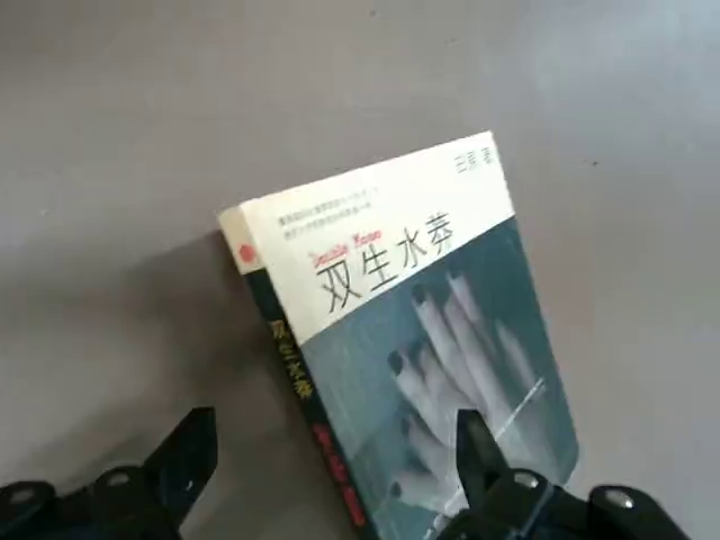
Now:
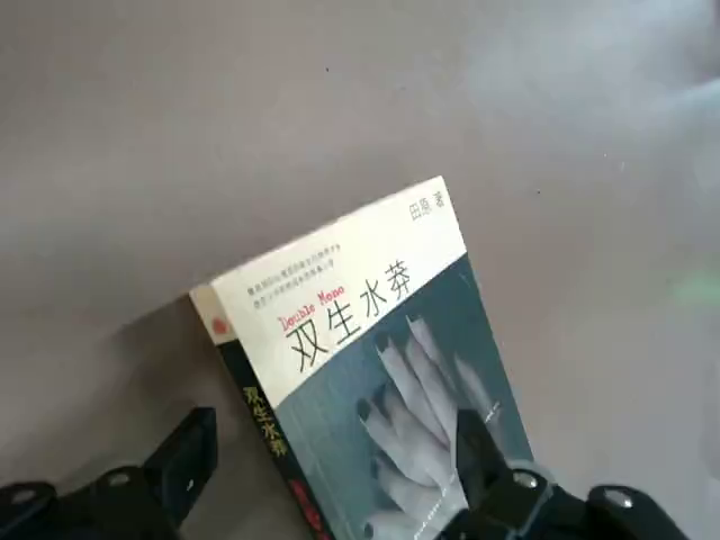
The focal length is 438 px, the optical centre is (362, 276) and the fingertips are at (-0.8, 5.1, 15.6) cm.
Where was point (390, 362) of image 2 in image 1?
[427, 318]
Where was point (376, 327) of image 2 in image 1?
[413, 279]
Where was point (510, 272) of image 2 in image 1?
[561, 245]
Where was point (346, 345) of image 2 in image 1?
[380, 292]
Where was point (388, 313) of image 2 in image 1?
[427, 266]
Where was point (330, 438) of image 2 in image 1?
[359, 386]
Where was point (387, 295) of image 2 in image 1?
[427, 247]
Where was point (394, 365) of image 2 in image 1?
[431, 321]
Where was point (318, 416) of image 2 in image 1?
[348, 362]
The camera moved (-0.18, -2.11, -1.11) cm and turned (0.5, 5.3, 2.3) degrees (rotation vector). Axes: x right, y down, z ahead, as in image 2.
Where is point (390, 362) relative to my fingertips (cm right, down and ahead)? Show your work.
Same point in image 1: (427, 318)
Lens distortion: small
With the camera's turn undone = (427, 318) rotated by (-0.5, -5.3, -2.3) degrees = (388, 320)
Shift in y = 320 − 362 = -42 px
Pixels from centre = 320 − 276 = 44 px
Depth = (focal length × move down − pixels from centre × move ahead) ÷ shift = (438 × (-2.11) − 44 × (-1.11)) ÷ (-42) = (-924.18 − (-48.84)) ÷ (-42) = -875.34 ÷ (-42) = 20.8 cm
Right of the camera = (x − centre x) × depth ÷ focal length = (390 − 362) × 20.8 ÷ 438 = 1.3 cm
Down from the camera = (y − centre y) × depth ÷ focal length = (362 − 276) × 20.8 ÷ 438 = 4.1 cm
From the fingertips = (right, down, depth) − fingertips = (1.3, 4.1, 20.8) − (-0.8, 5.1, 15.6) = (2.1, -1.0, 5.2) cm
Between the fingers? no
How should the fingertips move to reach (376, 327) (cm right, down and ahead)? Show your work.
Same point in image 1: (413, 279)
Lens distortion: small
With the camera's turn undone = (413, 279) rotated by (-0.5, -5.3, -2.3) degrees = (372, 282)
Shift in y = 282 − 327 = -45 px
Pixels from centre = 282 − 276 = 6 px
Depth = (focal length × move down − pixels from centre × move ahead) ÷ shift = (438 × (-2.11) − 6 × (-1.11)) ÷ (-45) = (-924.18 − (-6.66)) ÷ (-45) = -917.52 ÷ (-45) = 20.4 cm
Right of the camera = (x − centre x) × depth ÷ focal length = (376 − 362) × 20.4 ÷ 438 = 0.7 cm
Down from the camera = (y − centre y) × depth ÷ focal length = (327 − 276) × 20.4 ÷ 438 = 2.4 cm
From the fingertips = (right, down, depth) − fingertips = (0.7, 2.4, 20.4) − (-0.8, 5.1, 15.6) = (1.5, -2.7, 4.8) cm
Between the fingers? no
